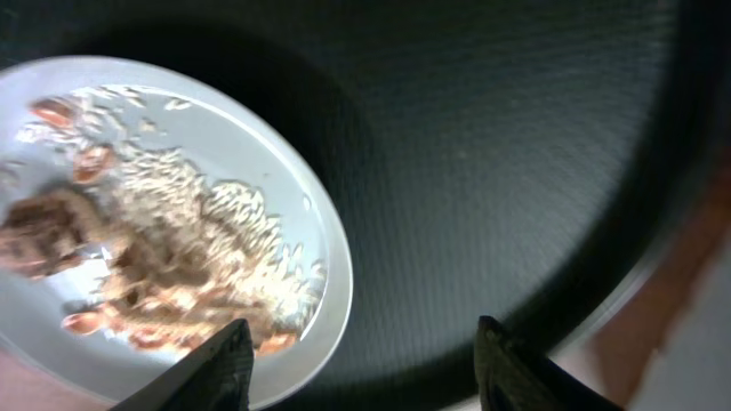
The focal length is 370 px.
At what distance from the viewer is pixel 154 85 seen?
5.88 inches

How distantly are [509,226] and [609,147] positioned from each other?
0.05m

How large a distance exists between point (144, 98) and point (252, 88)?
0.149ft

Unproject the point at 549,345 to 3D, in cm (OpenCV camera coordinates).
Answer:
(9.4, 7.1, 19.0)

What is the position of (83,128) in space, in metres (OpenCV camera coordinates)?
(-0.123, -0.034, 0.159)

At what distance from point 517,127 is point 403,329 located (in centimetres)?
11.9

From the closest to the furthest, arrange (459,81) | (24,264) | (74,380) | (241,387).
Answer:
(241,387), (459,81), (24,264), (74,380)

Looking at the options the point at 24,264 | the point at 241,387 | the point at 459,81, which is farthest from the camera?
the point at 24,264

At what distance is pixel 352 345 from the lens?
209 mm

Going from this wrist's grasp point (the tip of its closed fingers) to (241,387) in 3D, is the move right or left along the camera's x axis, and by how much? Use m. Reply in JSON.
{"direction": "left", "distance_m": 0.029}

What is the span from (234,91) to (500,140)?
0.12 m

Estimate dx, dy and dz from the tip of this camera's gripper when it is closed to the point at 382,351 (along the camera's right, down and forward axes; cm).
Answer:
(0.9, 4.8, 11.5)

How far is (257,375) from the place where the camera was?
0.21 meters

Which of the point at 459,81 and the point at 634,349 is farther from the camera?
the point at 634,349

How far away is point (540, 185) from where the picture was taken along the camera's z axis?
168 millimetres

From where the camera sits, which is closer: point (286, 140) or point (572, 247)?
point (286, 140)

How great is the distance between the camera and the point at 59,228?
17.2 cm

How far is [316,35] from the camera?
0.15m

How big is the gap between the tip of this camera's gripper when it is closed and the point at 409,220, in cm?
8.8

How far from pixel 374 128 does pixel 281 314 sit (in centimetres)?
10.6

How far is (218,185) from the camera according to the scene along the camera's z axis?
167 millimetres

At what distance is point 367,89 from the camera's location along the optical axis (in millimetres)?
154

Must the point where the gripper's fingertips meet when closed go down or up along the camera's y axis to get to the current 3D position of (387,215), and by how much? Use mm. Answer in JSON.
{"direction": "up", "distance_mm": 30}

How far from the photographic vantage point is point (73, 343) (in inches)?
7.92

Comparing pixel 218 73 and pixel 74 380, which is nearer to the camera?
pixel 218 73

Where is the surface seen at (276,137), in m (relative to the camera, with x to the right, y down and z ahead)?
(-0.038, -0.029, 0.155)

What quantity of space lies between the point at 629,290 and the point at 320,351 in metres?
0.15
